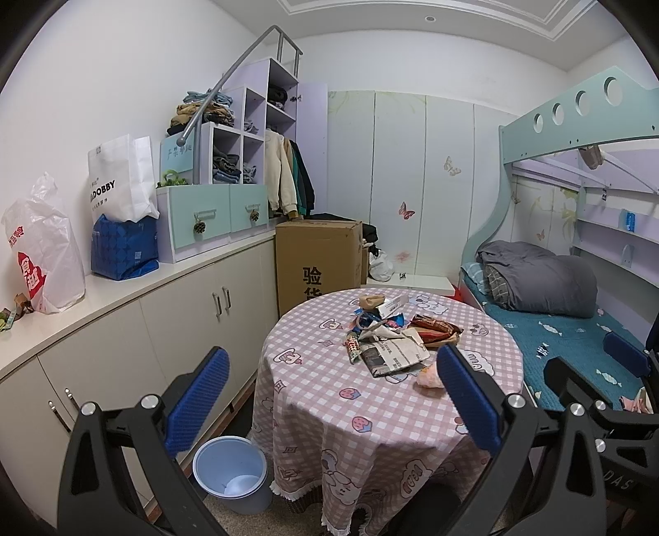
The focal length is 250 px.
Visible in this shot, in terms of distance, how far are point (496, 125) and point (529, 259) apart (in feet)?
3.600

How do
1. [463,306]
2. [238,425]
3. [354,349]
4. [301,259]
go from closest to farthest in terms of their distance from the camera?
[354,349] < [463,306] < [238,425] < [301,259]

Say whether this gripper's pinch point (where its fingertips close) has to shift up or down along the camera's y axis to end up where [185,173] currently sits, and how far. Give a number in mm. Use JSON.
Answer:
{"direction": "up", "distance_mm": 509}

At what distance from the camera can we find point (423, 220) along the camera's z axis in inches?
72.30

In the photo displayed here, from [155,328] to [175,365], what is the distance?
16.8 cm

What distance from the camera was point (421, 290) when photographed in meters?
1.679

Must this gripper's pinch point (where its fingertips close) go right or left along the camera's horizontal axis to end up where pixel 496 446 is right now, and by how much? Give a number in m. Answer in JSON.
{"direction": "right", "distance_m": 0.052}

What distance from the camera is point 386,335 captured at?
1.568 ft

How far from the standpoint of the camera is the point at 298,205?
1539 millimetres

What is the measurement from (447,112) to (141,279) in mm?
2172

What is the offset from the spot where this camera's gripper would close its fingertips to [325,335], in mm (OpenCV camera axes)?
(-12, 95, 407)

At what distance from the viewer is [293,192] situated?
4.912 ft

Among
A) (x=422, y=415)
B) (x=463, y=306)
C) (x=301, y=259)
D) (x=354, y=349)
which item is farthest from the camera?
(x=301, y=259)

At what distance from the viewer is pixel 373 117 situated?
1.674m

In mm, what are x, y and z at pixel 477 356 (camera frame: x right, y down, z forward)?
(299, 165, 437)

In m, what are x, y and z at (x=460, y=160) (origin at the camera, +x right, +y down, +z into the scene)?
(0.991, -0.882, 1.619)

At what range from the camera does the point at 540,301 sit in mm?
1102

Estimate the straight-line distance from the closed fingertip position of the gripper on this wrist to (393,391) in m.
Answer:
0.299

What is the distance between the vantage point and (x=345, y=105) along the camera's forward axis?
1689 mm

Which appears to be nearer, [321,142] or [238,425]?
[238,425]

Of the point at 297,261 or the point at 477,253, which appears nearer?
the point at 297,261

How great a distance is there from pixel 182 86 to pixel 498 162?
2234 millimetres

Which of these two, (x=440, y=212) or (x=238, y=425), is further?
(x=440, y=212)

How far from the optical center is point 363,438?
286mm

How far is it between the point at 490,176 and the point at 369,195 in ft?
3.306

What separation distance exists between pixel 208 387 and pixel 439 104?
2.179 meters

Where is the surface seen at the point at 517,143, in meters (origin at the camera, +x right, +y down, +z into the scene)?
(1.255, -0.886, 1.181)
